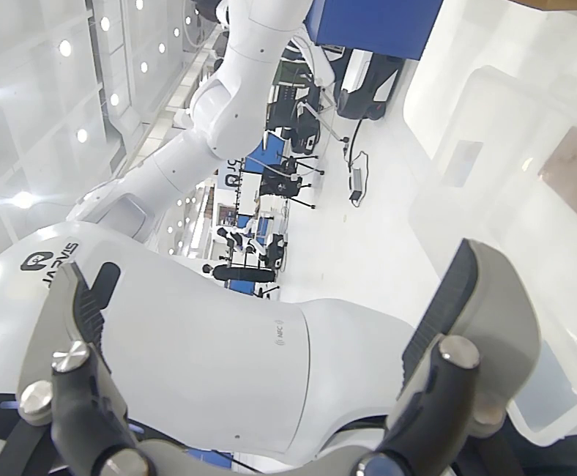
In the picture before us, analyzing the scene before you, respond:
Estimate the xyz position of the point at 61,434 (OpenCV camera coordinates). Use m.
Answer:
(-0.044, 0.039, 0.062)

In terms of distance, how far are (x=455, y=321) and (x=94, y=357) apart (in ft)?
0.28

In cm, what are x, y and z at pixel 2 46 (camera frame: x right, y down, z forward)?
(-290.4, -198.9, 316.9)

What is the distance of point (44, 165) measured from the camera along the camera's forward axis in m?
4.01

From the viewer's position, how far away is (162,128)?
5.81 metres

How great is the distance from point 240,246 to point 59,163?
8.773 feet

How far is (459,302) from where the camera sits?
8.8cm

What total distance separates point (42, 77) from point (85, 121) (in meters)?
0.85

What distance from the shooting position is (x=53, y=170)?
4162 mm

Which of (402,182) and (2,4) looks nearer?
(402,182)

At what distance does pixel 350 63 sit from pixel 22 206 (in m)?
3.96

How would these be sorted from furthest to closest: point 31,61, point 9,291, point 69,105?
point 69,105, point 31,61, point 9,291

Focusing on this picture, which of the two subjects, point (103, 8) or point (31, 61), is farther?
point (103, 8)

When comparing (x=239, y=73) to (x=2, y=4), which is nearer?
(x=239, y=73)

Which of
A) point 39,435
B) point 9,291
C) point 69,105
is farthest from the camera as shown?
point 69,105

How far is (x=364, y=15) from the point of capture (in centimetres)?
122.0

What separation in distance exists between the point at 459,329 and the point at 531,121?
443mm

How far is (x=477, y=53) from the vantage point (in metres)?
0.53

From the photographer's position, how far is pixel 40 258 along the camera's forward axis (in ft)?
1.21

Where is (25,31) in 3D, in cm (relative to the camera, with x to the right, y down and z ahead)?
(-283.6, -227.3, 340.8)

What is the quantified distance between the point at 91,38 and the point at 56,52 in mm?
742

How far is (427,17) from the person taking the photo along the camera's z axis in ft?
4.05

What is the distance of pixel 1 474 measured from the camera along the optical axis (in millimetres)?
62
